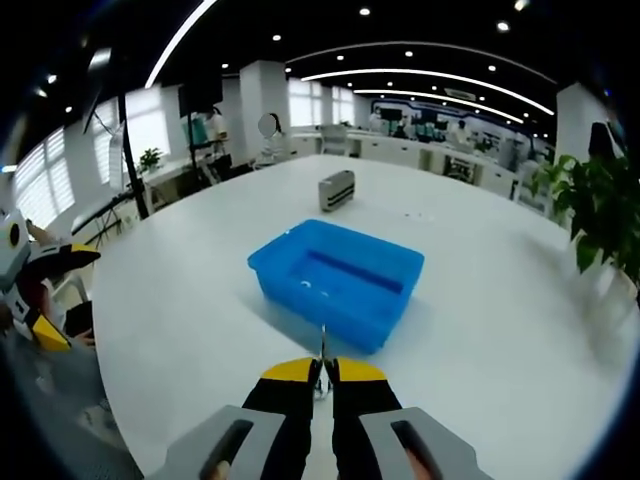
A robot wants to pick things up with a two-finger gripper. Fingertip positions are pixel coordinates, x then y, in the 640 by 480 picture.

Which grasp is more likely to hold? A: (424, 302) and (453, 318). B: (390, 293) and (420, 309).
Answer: B

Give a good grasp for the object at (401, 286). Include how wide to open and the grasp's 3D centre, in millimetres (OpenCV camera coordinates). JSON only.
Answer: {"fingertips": [[387, 295], [422, 306]], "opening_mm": 40, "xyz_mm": [87, 47, 208]}

